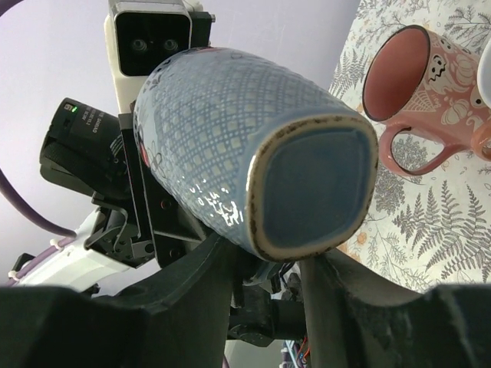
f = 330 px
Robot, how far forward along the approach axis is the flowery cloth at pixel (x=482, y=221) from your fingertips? It's 94 mm.
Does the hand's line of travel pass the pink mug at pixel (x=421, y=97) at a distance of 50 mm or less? no
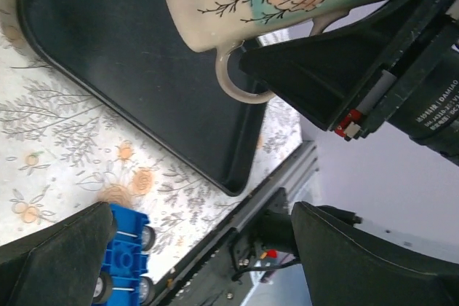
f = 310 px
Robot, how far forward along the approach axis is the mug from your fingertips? It's 115 mm.
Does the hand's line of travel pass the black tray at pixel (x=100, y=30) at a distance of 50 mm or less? no
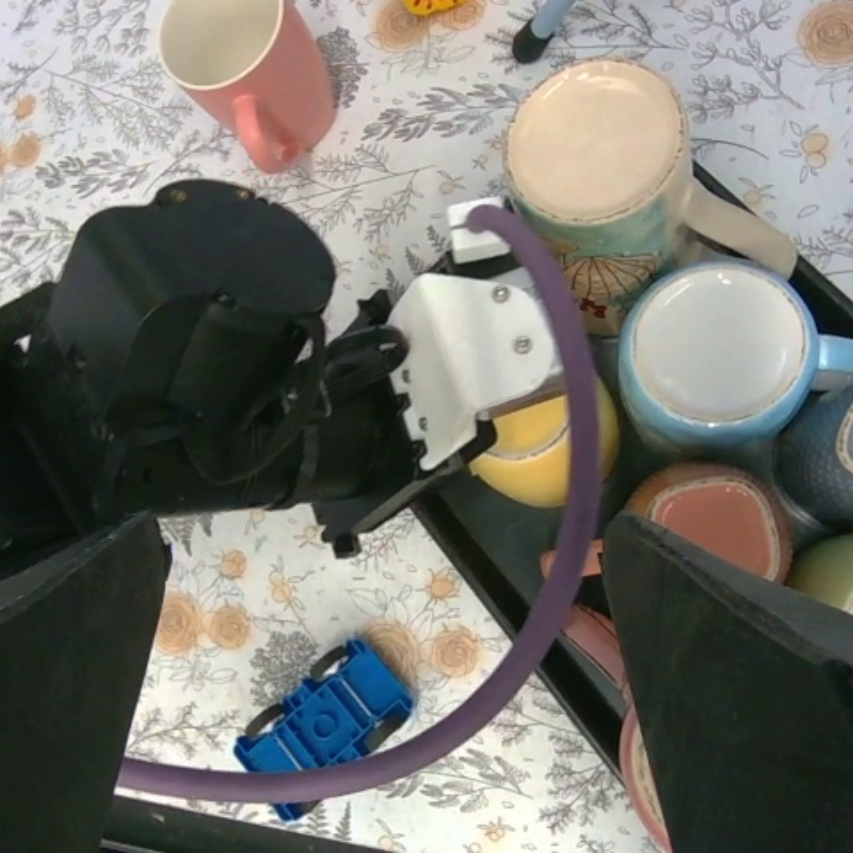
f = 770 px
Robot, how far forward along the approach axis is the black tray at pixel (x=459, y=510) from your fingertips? It's 173 mm.
